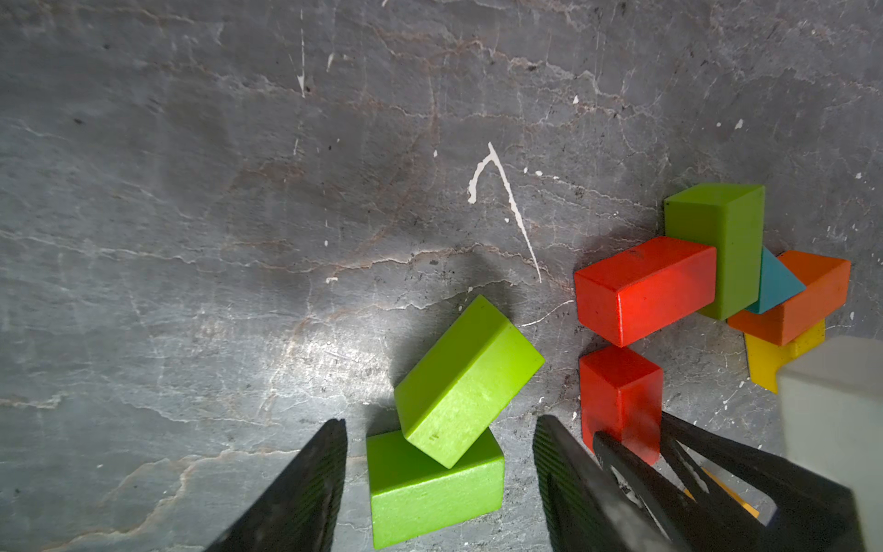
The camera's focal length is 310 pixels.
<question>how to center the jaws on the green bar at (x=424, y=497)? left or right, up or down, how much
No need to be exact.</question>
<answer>1 cm to the left, then 5 cm down</answer>
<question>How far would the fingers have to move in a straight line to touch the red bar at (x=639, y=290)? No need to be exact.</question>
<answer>11 cm</answer>
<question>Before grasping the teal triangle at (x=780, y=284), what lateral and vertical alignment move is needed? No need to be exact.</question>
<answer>19 cm to the right, then 0 cm up</answer>
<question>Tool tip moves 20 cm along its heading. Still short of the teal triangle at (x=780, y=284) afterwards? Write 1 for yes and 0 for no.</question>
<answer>0</answer>
